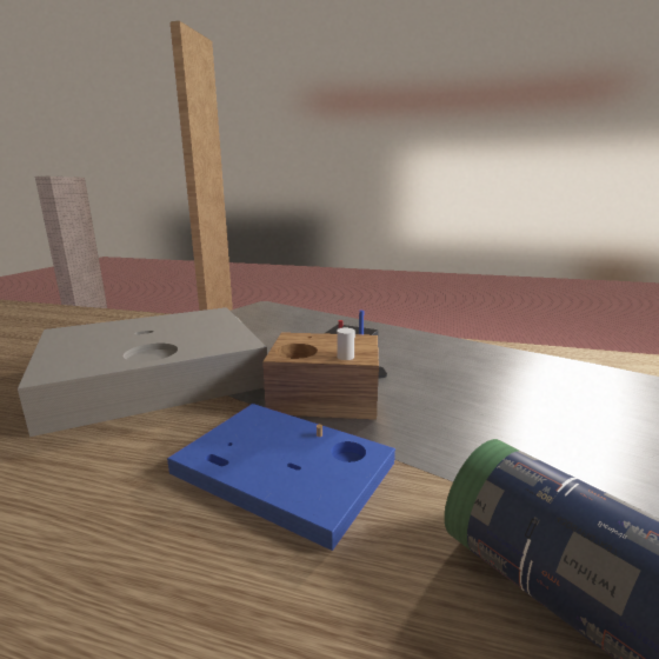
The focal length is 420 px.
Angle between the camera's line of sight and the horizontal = 18°
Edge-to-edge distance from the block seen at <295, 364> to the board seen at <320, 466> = 0.9cm
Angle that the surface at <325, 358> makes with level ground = 2°
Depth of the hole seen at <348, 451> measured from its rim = 1.0cm
